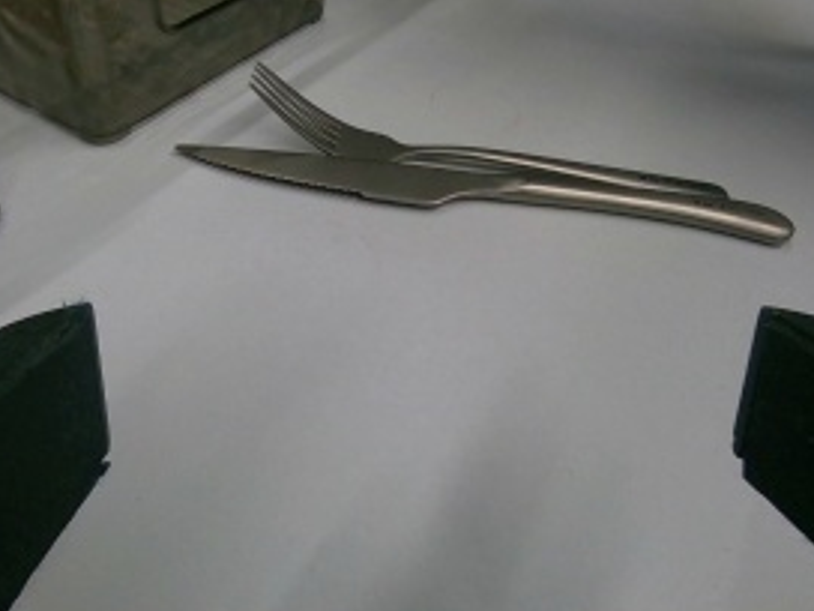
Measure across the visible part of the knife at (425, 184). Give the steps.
True size ~ 22.0 cm
Edge pixels: (197, 160), (792, 224)
Size in the image = sqrt((792 - 197)**2 + (224 - 160)**2) = 598 px
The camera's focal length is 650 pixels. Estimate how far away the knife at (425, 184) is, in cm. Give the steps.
Depth = focal length * true size / size in the image = 650 * 22.0 / 598 = 23.9 cm
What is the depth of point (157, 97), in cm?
24.7
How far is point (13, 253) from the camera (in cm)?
20.0
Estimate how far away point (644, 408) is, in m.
0.19
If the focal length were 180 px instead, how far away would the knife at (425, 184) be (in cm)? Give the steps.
Depth = focal length * true size / size in the image = 180 * 22.0 / 598 = 6.6 cm
